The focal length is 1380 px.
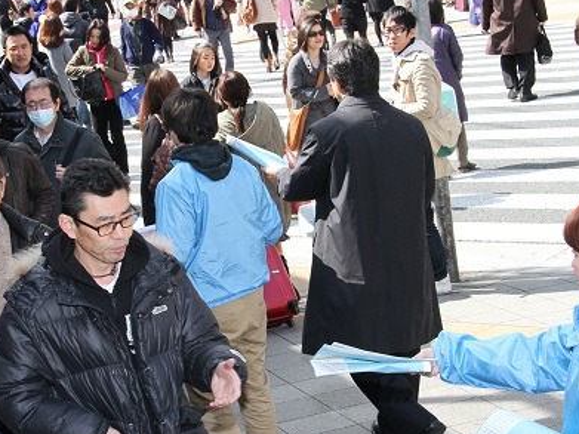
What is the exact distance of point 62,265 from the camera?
12.8 ft

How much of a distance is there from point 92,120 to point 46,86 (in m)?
6.97

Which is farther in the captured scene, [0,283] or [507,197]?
[507,197]

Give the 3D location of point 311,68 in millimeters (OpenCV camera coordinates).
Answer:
(151, -1007, 9410)

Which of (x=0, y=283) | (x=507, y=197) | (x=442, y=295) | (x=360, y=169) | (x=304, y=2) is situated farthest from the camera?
(x=304, y=2)

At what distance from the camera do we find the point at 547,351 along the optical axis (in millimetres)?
3597

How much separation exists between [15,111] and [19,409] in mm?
6088

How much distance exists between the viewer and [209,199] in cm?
577

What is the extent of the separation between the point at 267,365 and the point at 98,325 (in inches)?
167

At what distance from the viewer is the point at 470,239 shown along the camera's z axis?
1091cm

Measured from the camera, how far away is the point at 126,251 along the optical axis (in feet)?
13.0

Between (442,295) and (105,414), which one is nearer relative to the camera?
(105,414)

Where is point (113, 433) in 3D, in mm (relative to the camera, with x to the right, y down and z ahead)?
(-478, 586, 3735)

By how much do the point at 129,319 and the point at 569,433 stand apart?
4.12 feet

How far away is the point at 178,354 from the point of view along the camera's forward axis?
3.96 m

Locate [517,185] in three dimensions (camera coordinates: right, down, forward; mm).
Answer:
(2045, -279, 12463)

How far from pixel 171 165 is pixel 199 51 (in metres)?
1.82

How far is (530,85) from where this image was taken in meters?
16.5

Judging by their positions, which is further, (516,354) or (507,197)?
(507,197)

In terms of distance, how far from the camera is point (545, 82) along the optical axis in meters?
17.5

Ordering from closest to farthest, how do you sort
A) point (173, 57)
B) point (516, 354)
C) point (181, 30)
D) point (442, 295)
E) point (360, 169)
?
1. point (516, 354)
2. point (360, 169)
3. point (442, 295)
4. point (173, 57)
5. point (181, 30)

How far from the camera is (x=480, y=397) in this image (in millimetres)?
6991

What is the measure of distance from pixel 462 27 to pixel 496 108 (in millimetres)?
8830
